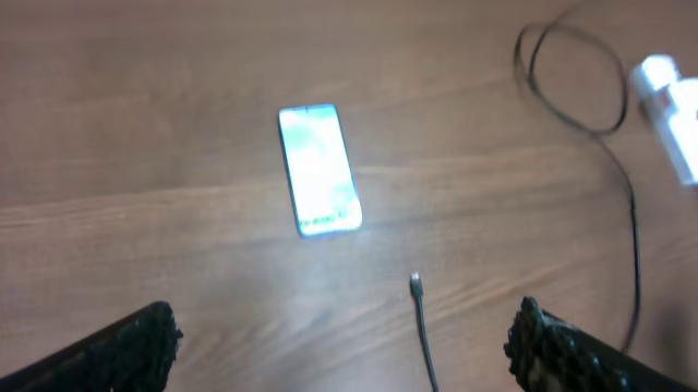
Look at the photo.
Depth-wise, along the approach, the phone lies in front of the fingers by 30.8 cm.
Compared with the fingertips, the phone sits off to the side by 3.1 cm to the left.
